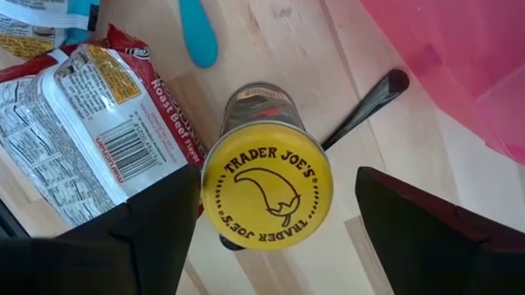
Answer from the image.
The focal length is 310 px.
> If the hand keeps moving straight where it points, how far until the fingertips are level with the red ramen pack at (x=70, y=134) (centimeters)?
6.0 cm
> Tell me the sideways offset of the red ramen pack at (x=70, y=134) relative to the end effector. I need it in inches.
left by 4.3 in
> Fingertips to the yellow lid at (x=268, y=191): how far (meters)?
0.006 m
